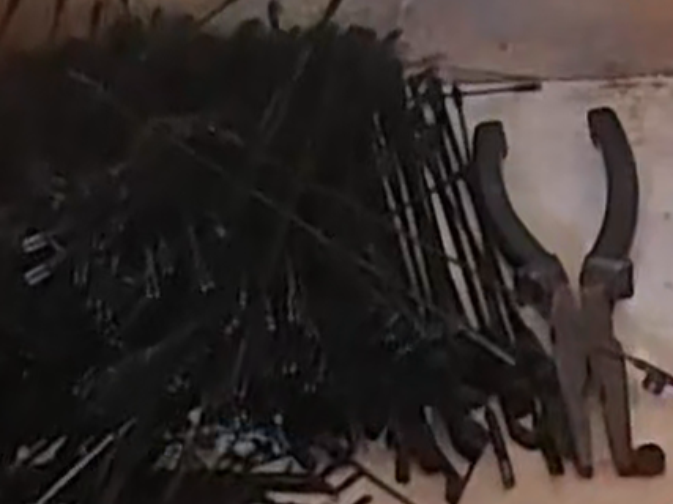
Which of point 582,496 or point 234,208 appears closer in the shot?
point 582,496

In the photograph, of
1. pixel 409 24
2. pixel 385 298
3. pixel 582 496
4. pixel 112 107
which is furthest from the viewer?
pixel 409 24

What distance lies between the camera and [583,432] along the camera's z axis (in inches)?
15.78

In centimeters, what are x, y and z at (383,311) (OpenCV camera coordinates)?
(1.6, 2.0, 41.9)

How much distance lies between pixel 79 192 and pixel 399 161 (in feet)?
0.504

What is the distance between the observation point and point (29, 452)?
1.319 ft

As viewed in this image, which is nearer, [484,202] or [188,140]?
[188,140]

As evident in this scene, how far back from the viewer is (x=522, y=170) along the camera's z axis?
510 mm

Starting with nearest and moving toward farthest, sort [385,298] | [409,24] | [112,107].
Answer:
[385,298] < [112,107] < [409,24]

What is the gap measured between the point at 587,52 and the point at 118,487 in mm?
299

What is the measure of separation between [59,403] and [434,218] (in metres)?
0.167

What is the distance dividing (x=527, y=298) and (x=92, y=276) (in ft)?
0.505

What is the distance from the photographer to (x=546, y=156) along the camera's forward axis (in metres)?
0.527

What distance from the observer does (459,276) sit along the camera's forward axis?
445 mm

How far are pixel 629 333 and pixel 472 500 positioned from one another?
0.307 feet

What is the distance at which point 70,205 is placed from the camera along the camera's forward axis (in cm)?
40.8

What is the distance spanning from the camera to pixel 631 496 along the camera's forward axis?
38.2cm

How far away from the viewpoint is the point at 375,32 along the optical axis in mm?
568

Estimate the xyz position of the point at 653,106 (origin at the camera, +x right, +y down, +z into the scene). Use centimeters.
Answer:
(14.4, -6.6, 54.6)

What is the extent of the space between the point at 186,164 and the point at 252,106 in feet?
0.263

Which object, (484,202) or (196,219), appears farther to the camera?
(484,202)

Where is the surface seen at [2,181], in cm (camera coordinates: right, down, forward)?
(-13.1, -2.8, 48.6)

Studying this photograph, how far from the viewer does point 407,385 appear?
0.409 metres
